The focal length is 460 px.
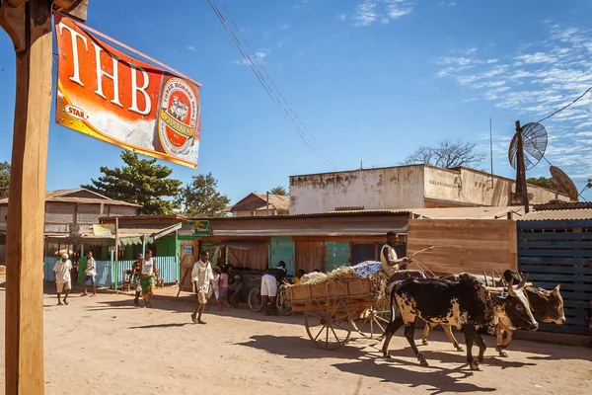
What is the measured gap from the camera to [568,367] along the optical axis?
7961 mm

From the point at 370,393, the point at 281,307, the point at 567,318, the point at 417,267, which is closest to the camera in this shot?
the point at 370,393

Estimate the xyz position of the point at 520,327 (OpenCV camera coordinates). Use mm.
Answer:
(3850, 2225, 7820)

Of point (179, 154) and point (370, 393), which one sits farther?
point (370, 393)

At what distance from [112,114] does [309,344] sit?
7.30 m

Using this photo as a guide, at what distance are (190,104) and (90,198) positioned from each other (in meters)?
35.6

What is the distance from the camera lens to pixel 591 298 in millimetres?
9797

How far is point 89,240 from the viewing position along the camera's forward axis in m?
20.7

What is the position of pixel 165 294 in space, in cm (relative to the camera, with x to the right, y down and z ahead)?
(-560, 416, 1953)

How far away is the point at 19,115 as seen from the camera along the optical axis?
10.8 ft

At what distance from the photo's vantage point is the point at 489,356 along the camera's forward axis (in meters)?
8.71

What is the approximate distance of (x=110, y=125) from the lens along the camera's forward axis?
4.25 meters

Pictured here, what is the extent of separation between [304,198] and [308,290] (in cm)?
1821

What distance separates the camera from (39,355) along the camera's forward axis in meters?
3.29

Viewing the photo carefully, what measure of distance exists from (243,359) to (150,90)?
556cm

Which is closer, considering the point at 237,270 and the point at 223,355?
the point at 223,355

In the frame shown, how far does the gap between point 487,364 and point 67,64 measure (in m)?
7.95

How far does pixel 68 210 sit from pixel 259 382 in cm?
3373

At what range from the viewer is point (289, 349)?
31.1 feet

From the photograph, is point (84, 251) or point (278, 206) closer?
point (84, 251)

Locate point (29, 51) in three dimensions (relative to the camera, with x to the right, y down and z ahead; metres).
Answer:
(-1.95, -1.06, 3.34)

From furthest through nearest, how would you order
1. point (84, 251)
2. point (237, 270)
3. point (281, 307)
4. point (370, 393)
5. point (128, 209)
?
1. point (128, 209)
2. point (84, 251)
3. point (237, 270)
4. point (281, 307)
5. point (370, 393)

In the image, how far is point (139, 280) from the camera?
16062 millimetres
